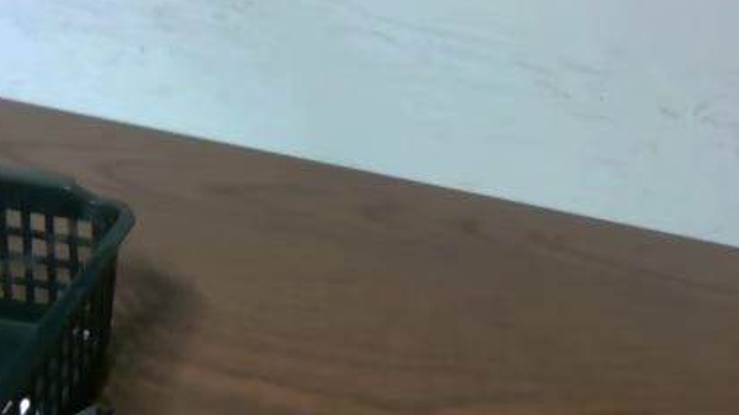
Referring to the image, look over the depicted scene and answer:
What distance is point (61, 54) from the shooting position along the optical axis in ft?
1.91

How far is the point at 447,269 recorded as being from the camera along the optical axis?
0.48 meters

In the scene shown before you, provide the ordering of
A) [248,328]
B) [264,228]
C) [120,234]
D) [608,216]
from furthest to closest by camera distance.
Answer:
[608,216] > [264,228] > [248,328] > [120,234]

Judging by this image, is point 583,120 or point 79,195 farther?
point 583,120

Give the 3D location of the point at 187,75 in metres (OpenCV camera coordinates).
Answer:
(-0.176, -0.127, 0.581)

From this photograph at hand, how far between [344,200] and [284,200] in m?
0.06

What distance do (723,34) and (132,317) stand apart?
0.56 m

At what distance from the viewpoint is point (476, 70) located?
0.56 metres

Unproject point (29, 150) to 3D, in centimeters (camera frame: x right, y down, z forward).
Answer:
(-30.1, -5.0, 52.8)

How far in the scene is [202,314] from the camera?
0.38 meters

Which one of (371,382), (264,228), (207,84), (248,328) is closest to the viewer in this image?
(371,382)

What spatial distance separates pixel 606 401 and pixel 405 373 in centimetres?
13.7

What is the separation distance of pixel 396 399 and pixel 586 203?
382 mm

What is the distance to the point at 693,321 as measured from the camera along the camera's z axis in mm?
479

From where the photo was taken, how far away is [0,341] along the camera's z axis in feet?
1.05

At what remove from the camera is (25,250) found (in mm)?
319

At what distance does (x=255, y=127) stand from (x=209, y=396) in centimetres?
34.0

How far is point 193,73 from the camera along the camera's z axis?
58.0 centimetres

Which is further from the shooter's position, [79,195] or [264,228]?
[264,228]

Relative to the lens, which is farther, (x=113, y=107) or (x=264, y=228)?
(x=113, y=107)

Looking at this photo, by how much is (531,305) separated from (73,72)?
48.9 centimetres

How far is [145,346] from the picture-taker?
34.2 cm

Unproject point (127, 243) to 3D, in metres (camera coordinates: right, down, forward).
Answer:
(-0.177, 0.027, 0.431)
